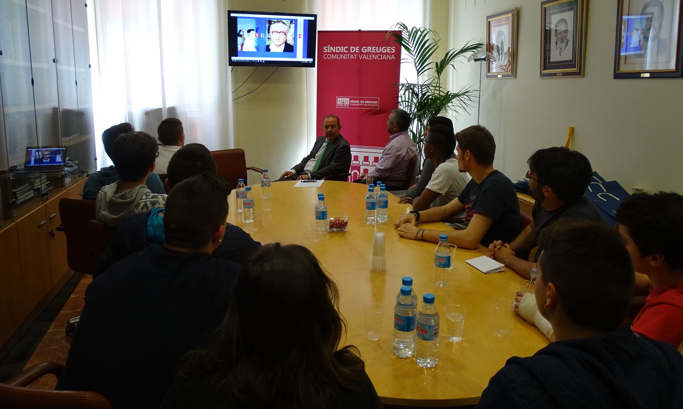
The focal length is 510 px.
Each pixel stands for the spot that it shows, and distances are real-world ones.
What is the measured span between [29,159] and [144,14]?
9.41ft

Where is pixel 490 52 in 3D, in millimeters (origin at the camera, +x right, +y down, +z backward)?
(1609, -1646, -5527)

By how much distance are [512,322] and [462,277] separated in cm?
45

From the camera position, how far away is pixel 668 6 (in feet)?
10.7

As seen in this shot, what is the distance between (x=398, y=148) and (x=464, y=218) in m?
1.57

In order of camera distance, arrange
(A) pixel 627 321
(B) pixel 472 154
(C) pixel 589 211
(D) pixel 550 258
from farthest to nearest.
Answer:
(B) pixel 472 154
(C) pixel 589 211
(A) pixel 627 321
(D) pixel 550 258

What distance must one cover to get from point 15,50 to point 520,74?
14.0ft

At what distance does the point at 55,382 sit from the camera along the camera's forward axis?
2.72 meters

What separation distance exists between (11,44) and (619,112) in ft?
14.1

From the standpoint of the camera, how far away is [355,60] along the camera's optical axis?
20.2ft

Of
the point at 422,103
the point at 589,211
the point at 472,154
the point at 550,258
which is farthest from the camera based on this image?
the point at 422,103

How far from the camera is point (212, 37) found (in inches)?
241

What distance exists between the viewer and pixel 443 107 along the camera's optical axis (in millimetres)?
5754

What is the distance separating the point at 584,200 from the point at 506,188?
1.42ft

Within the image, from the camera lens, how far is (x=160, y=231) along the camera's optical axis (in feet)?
6.66

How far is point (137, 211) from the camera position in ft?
8.71

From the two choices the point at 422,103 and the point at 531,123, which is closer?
the point at 531,123

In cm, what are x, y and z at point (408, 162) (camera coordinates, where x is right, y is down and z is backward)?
(65, -40, -495)

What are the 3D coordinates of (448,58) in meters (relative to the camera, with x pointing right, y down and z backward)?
(1.28, -1.75, -6.12)

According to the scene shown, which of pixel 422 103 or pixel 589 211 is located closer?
pixel 589 211

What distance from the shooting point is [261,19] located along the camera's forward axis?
19.5 feet

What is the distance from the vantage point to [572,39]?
13.9ft

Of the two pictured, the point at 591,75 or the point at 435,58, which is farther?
the point at 435,58
